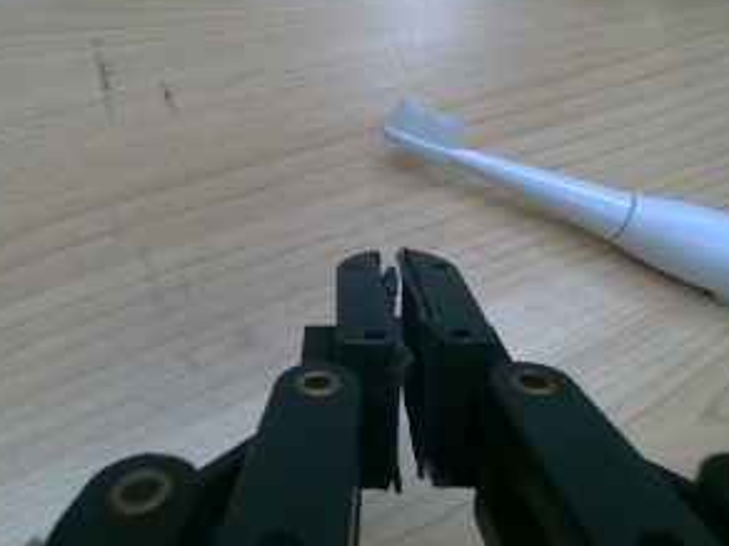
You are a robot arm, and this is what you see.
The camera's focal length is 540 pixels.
the toothbrush @ [680, 235] depth value - 17 centimeters
nearer of the point at [433, 21] and the point at [555, 160] - The point at [555, 160]
depth of the point at [652, 48] - 24 centimeters
depth of the point at [450, 372] - 8 centimeters
estimated depth of the point at [171, 260] - 16 centimeters
